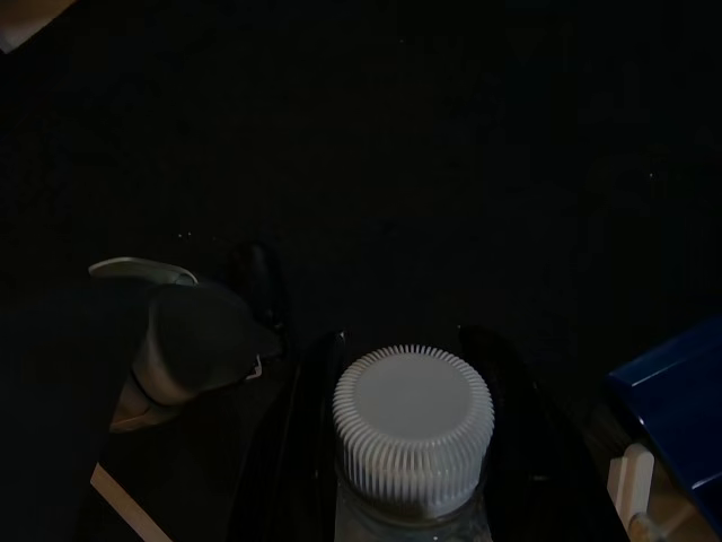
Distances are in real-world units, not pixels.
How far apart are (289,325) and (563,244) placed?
1.267 feet

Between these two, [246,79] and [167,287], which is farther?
[246,79]

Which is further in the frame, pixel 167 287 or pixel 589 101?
pixel 589 101

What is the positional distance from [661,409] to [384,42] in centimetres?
61.1

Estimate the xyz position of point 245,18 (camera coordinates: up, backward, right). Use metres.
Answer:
(0.319, -0.590, -0.150)

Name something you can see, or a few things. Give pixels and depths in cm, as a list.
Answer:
- white ribbed cap [413,420]: 6.9 cm

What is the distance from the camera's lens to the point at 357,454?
6.7cm

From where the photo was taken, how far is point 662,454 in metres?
0.57

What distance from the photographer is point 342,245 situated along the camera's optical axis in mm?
612

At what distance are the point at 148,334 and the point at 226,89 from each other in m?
0.46

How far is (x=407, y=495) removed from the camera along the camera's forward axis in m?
0.07

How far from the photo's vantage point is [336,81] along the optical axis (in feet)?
1.95

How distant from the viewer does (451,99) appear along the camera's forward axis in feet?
1.95

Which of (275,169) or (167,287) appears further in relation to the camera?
(275,169)

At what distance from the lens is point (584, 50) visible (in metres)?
0.59

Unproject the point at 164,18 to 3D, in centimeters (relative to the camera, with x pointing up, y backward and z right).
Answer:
(32.1, -59.2, -25.8)

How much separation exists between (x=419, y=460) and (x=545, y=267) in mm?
599

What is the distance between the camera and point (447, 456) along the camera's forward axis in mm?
65
